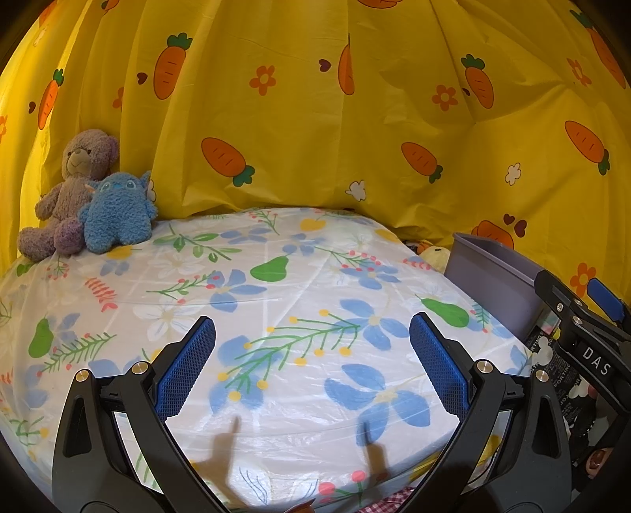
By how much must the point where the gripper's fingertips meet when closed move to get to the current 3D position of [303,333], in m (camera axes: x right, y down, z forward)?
(-0.010, 0.061, 0.140)

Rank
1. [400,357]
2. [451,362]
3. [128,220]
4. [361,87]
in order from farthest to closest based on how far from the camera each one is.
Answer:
[361,87] → [128,220] → [400,357] → [451,362]

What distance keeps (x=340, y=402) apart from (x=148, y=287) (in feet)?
1.023

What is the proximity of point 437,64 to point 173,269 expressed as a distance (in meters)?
0.811

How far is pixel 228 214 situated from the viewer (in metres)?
0.574

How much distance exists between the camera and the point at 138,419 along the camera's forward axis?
0.041 m

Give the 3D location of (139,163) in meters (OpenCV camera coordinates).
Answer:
(-0.440, -0.224, 0.464)

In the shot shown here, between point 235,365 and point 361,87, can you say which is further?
point 361,87

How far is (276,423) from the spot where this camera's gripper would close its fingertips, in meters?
0.120

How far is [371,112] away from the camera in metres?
0.565

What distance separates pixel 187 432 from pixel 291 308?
0.203 metres

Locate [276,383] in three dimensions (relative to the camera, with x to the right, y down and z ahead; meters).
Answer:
(-0.034, 0.126, 0.203)

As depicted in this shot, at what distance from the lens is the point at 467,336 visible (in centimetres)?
27.1

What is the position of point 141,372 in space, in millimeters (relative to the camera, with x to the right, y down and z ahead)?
(-60, 42, 61)

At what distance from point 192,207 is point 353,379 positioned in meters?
0.502

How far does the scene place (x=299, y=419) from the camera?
170 mm

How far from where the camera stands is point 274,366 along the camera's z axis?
0.732ft

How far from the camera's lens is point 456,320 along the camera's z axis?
0.992 ft

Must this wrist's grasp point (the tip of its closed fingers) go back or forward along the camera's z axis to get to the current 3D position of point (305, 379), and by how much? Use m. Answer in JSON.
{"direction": "forward", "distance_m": 0.082}

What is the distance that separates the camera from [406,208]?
27.84 inches

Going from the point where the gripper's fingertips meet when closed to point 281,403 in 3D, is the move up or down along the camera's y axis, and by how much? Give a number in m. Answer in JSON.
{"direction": "down", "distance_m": 0.102}

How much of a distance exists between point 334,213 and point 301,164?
0.156m

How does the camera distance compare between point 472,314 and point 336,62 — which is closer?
point 472,314

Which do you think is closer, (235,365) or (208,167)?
(235,365)

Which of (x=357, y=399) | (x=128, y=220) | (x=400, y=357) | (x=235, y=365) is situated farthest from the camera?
(x=128, y=220)

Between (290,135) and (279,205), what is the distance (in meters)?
0.189

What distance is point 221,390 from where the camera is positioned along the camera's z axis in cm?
18.5
